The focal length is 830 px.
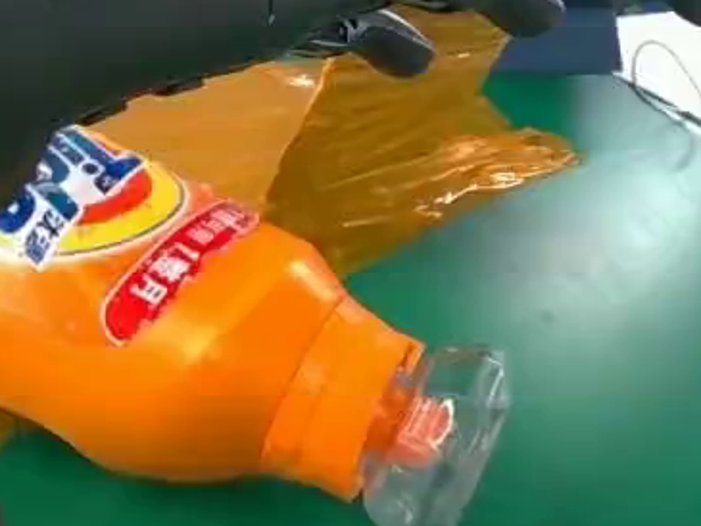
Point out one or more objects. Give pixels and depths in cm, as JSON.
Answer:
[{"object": "bottle", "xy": [168, 336], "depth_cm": 20.9}]

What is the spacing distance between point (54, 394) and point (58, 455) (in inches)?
0.94

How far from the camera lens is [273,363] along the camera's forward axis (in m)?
0.210

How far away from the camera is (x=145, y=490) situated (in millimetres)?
231

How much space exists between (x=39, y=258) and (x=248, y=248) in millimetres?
49

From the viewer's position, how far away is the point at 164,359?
208 millimetres

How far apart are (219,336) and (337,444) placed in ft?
0.125

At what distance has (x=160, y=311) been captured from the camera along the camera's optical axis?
0.694ft

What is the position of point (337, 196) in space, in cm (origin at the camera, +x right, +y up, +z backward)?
(-0.4, 2.9, -36.9)

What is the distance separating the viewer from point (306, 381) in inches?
8.29

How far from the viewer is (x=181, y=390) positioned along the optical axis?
0.678 feet

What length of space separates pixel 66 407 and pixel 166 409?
0.086 feet

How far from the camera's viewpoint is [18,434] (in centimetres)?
23.7

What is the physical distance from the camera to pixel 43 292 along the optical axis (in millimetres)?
219

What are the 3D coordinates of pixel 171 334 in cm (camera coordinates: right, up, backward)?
(-4.0, -1.7, -20.9)
